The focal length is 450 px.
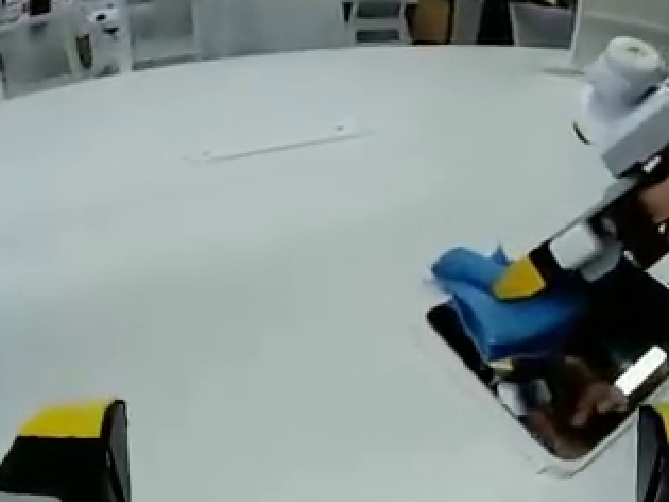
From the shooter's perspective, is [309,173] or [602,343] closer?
[602,343]

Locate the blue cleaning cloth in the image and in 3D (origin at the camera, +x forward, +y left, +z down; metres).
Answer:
[491, 300], at (0.315, -0.114, 0.037)

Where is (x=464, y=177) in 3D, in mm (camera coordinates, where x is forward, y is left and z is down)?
(546, -163, -92)

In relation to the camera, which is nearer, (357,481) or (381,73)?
(357,481)

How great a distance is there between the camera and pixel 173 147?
632 millimetres

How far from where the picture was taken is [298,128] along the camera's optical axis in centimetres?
68.3

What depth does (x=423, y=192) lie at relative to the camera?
1.682 feet

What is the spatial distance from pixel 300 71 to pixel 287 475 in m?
0.931

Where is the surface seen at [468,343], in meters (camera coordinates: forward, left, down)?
(0.317, -0.097, 0.069)

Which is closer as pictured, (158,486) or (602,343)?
(158,486)

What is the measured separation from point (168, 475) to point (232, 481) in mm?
41

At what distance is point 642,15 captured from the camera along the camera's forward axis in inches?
41.85

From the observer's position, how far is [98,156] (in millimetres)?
619

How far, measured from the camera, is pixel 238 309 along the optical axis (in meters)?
0.357

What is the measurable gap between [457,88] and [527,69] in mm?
381

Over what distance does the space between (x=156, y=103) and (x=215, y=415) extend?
2.450 ft

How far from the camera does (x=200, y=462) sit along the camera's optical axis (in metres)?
0.246

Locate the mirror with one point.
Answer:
(602,364)

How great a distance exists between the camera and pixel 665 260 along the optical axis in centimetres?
39.8
